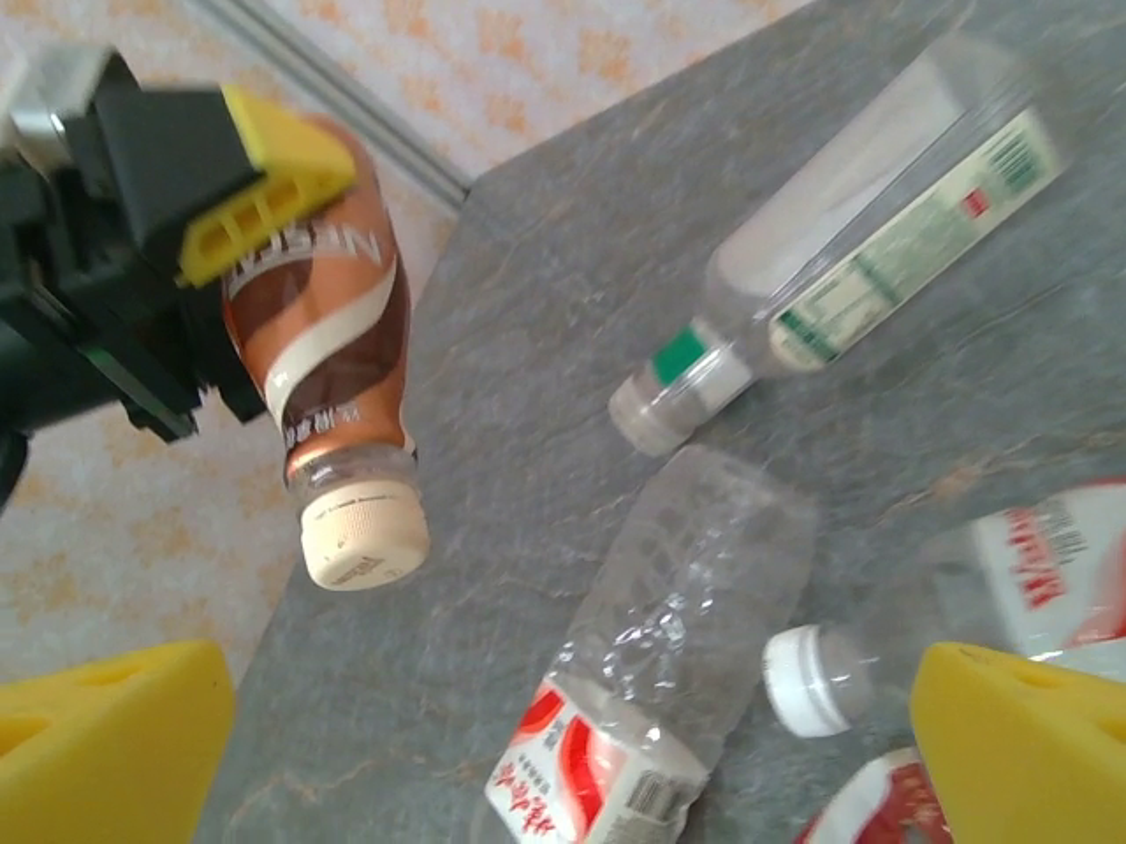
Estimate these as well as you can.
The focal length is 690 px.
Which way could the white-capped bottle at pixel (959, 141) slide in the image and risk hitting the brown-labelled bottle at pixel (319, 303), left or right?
Left

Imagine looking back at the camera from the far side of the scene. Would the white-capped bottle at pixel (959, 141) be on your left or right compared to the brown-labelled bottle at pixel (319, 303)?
Left

